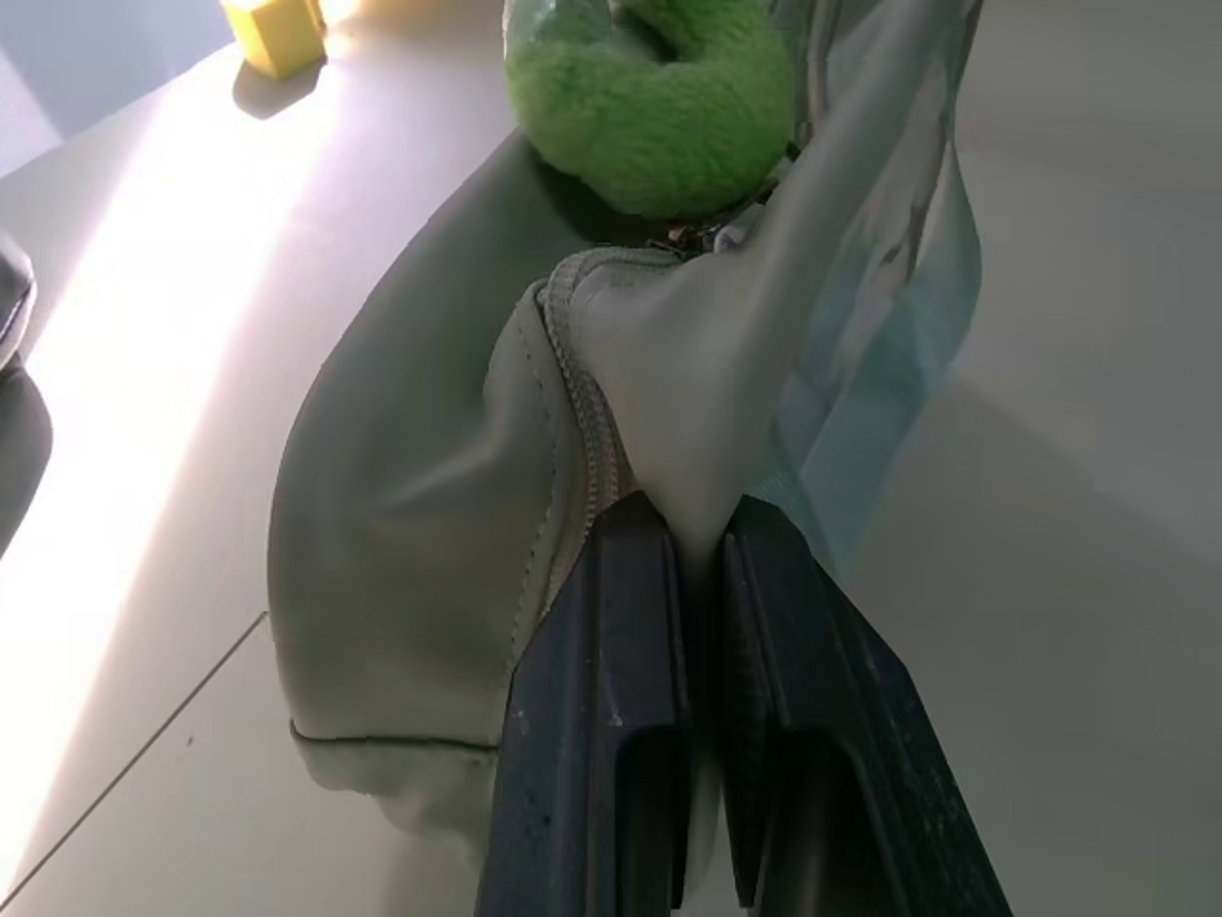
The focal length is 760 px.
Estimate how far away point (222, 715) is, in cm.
22.8
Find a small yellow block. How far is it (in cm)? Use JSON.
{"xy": [275, 29], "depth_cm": 49.2}
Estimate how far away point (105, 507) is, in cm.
28.4
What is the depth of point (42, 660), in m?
0.24
